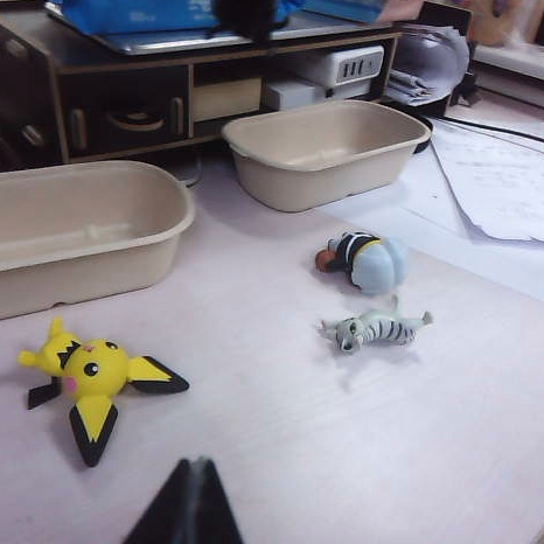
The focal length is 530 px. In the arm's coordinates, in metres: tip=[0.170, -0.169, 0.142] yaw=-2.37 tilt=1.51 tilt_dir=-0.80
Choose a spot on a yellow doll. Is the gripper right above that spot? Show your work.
Yellow doll: pixel (93, 374)
Where the gripper would land: below the picture
Offset right in the picture: about -0.061 m
Offset up in the picture: about 0.121 m
Picture right, in the arm's axes = (cos(yaw), sin(yaw)) = (cos(-2.37), sin(-2.37)) = (-0.717, -0.697)
Picture up, in the arm's axes = (-sin(yaw), cos(yaw)) = (0.697, -0.717)
Move = offset right * picture right + offset up * picture up = -0.061 * (-0.717, -0.697) + 0.121 * (0.697, -0.717) = (0.128, -0.044) m
New position = tip + move = (0.170, -0.169) + (0.128, -0.044) = (0.298, -0.213) m
Distance to move = sqrt(0.128^2 + (-0.044)^2) = 0.135 m
Lined up (within 0.02 m)? 0.135 >= 0.02, so no
